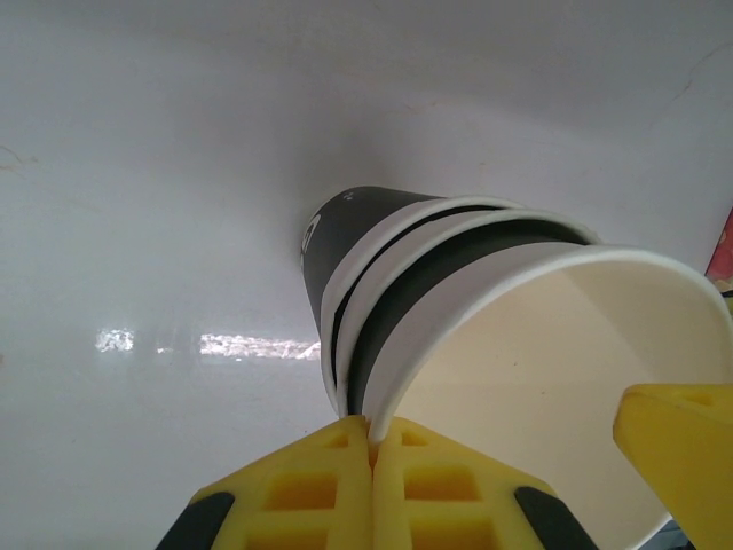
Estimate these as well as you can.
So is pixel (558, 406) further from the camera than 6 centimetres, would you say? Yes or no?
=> yes
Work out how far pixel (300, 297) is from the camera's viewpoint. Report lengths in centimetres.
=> Around 23.4 centimetres.
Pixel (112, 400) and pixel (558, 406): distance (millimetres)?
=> roughly 204 millimetres
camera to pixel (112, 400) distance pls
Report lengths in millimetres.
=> Roughly 220 millimetres from the viewpoint.
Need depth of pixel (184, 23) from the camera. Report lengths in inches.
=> It's about 7.1 inches away.
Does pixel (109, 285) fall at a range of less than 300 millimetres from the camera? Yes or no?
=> yes
